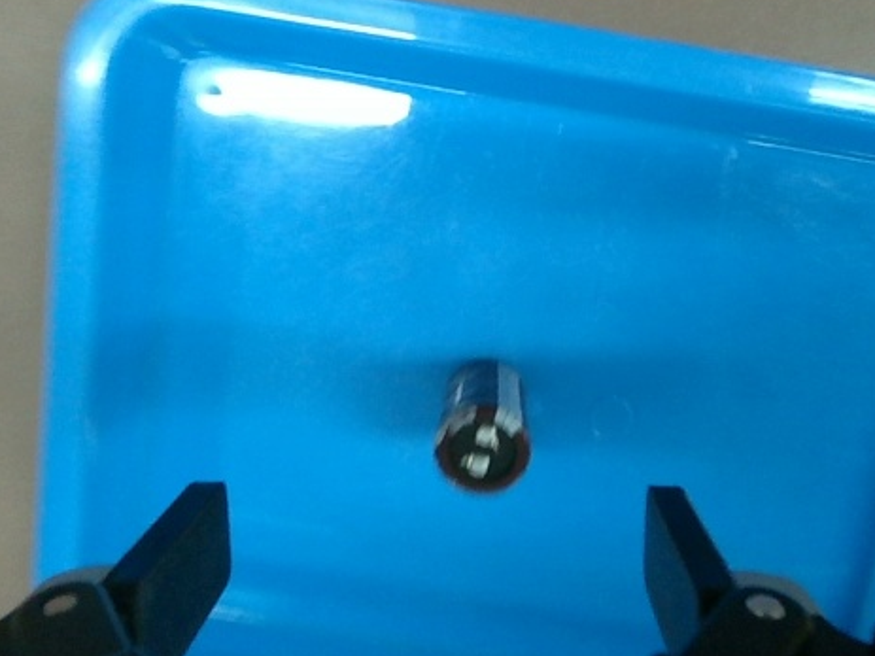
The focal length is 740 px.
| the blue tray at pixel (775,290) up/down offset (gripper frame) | up by 4.0 cm |
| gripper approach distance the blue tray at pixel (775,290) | 10.2 cm |
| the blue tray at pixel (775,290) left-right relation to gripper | right |
